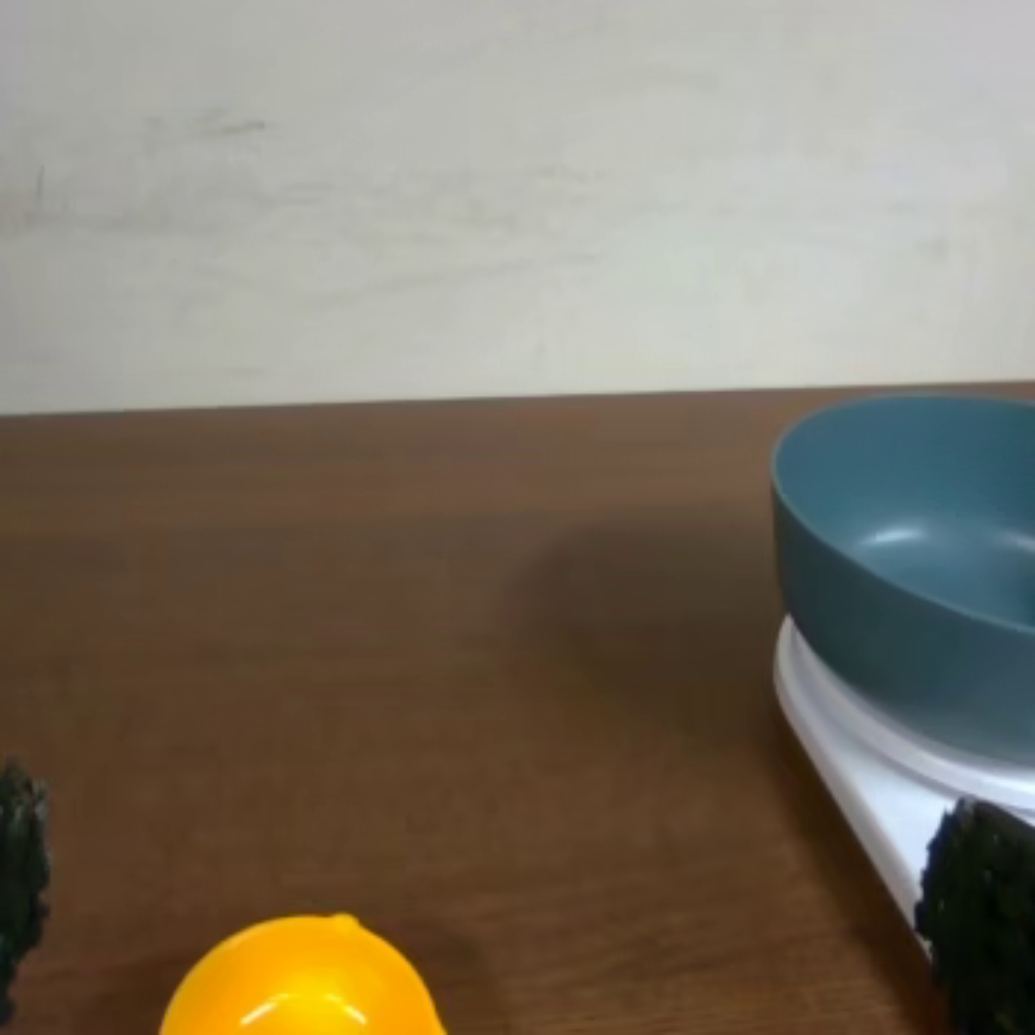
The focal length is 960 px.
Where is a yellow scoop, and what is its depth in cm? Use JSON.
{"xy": [307, 977], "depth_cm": 24.0}
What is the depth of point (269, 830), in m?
0.316
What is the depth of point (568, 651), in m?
0.404
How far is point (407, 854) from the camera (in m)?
0.309
